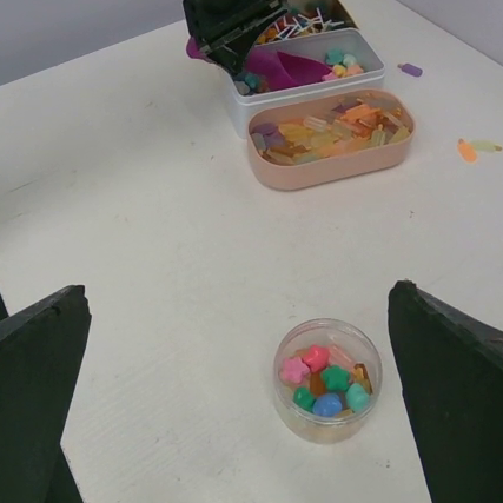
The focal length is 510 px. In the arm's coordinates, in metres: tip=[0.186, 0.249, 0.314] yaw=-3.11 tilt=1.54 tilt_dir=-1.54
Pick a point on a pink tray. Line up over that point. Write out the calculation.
Pink tray: pixel (286, 177)
Spot straight below the gripper: (252, 499)
Error right in the picture ~ 0.043 m
Error up in the picture ~ 0.310 m
Picture right, in the arm's axes = (cos(yaw), sin(yaw)) = (cos(-3.11), sin(-3.11)) = (-1.000, -0.032)
Picture up, in the arm's axes = (-sin(yaw), cos(yaw)) = (0.032, -1.000)
Move = error right * picture right + error up * picture up = 0.043 * (-1.000, -0.032) + 0.310 * (0.032, -1.000) = (-0.033, -0.311) m
Target = tip + move = (0.186, 0.249) + (-0.033, -0.311) = (0.153, -0.062) m
Length of the move = sqrt((-0.033)**2 + (-0.311)**2) = 0.313 m
Lined up before moving (within 0.02 m)? 0.313 >= 0.02, so no
